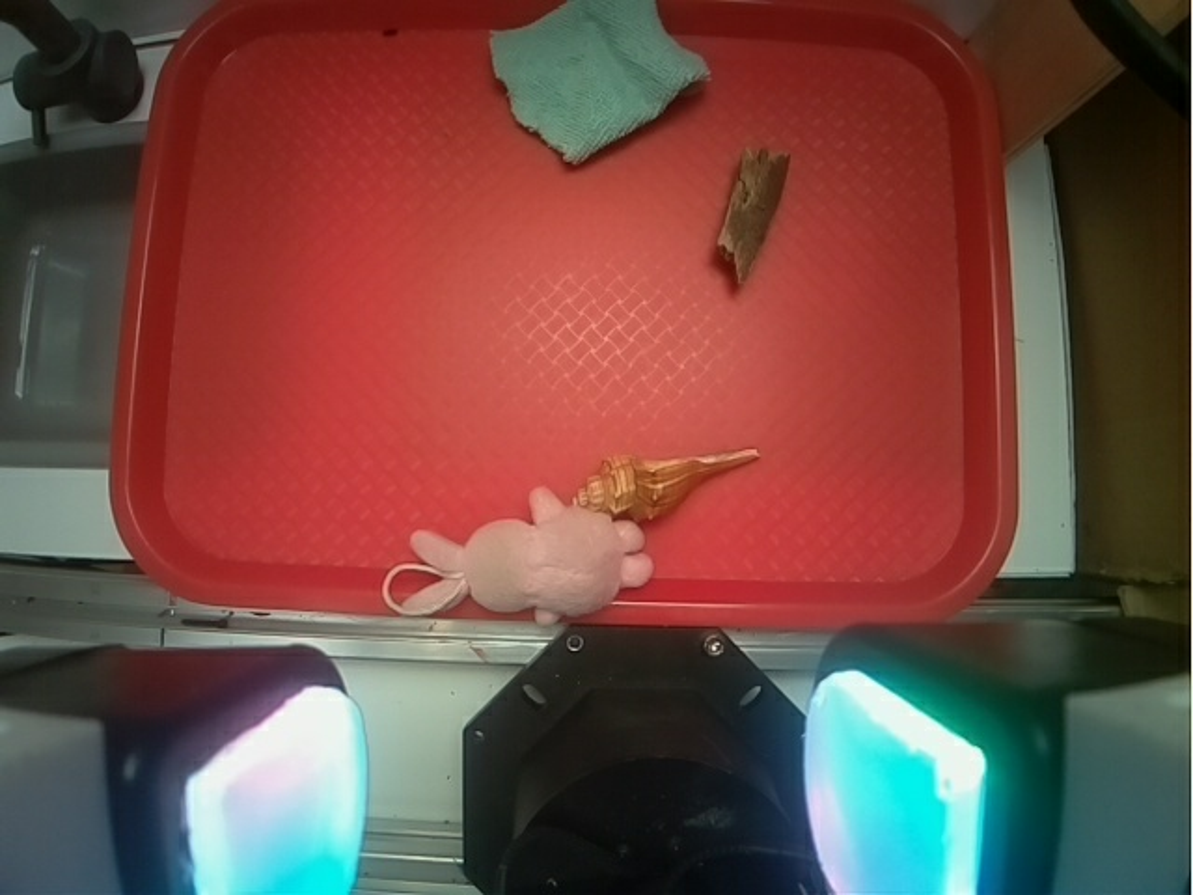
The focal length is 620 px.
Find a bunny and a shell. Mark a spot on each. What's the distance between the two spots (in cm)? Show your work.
Bunny: at (556, 567), depth ≈ 24.8 cm
Shell: at (640, 489), depth ≈ 25.7 cm
Offset across the image ≈ 4.7 cm
Depth offset = 25.7 - 24.8 = 0.9 cm
Straight-line distance = sqrt(offset across the image^2 + depth offset^2) = sqrt(4.7^2 + 0.9^2) = 4.8 cm
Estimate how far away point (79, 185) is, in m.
0.298
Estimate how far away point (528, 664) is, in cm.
26.7
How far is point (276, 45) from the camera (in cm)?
29.9
